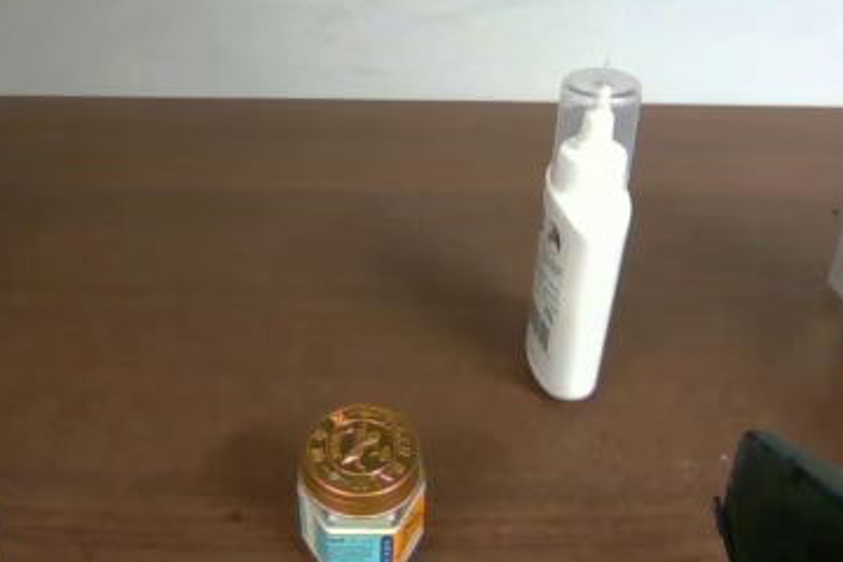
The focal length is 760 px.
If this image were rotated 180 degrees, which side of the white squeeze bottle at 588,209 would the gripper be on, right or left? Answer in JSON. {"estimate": "right"}
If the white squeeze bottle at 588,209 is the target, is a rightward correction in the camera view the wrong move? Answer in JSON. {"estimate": "no"}
